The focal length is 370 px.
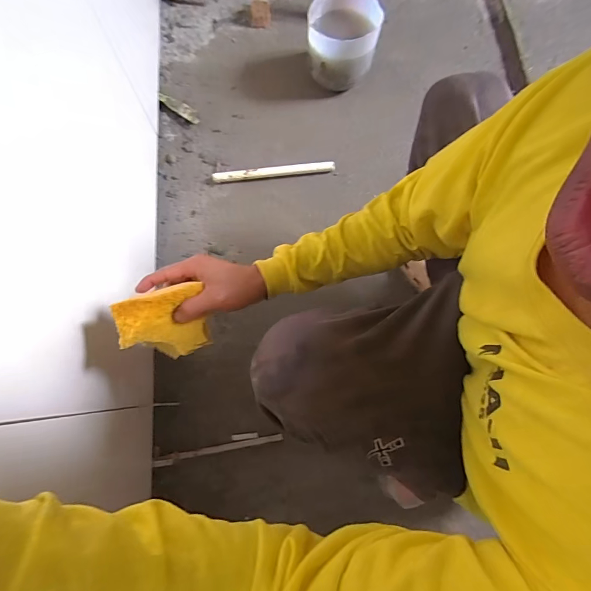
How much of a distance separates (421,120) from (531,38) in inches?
28.17

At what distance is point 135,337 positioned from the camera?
411 mm

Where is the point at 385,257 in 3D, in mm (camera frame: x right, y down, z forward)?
(115, -50, 479)

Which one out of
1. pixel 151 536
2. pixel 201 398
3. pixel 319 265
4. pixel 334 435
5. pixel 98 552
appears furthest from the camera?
pixel 201 398

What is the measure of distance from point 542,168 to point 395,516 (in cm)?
62.8

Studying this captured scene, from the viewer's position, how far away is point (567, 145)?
0.242 meters

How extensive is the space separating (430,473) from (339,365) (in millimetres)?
190

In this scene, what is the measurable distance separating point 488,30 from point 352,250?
0.900 meters

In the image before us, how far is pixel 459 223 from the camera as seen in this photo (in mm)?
378

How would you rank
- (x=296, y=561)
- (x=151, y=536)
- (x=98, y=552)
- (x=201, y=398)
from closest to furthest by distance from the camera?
(x=98, y=552), (x=151, y=536), (x=296, y=561), (x=201, y=398)

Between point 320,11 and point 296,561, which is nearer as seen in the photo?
point 296,561

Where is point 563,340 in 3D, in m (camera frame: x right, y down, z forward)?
(0.140, 0.023, 0.200)

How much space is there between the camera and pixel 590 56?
24.2 cm

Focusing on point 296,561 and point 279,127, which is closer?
point 296,561

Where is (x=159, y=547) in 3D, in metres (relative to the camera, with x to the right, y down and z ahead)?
(-0.076, 0.141, 0.205)

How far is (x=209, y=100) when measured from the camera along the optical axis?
86.0 cm

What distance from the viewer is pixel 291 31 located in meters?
0.898

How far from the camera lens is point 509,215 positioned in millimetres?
278

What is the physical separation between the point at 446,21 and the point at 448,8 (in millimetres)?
56

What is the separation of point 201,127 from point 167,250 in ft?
1.023

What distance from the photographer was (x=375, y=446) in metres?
0.391

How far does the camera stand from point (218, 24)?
91.9cm

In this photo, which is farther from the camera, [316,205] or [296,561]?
[316,205]
